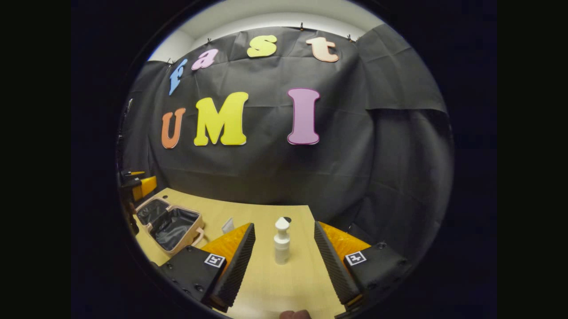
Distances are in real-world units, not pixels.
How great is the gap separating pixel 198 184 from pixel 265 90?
71.4cm

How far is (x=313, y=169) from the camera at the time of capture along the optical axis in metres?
0.756

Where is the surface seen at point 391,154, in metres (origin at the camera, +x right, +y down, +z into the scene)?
(0.590, -0.113, 0.630)

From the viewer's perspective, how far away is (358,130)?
706 millimetres

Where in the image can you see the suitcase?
(168, 224)

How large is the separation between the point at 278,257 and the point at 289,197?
0.445 meters

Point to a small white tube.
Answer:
[227,225]

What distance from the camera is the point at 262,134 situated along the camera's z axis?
27.55 inches

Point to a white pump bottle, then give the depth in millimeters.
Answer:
[281,241], 358 millimeters

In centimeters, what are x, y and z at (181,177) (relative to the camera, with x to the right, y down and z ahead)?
(-65.1, 3.5, 76.9)

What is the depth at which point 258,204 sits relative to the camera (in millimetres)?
813

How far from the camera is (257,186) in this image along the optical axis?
2.571 ft

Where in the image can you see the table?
[266,283]

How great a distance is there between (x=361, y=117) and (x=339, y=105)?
15.4 cm

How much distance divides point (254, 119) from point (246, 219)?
559 millimetres

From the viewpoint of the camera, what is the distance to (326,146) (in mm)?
722

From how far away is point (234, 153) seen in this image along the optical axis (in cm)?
73.1

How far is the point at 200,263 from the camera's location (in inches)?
2.35
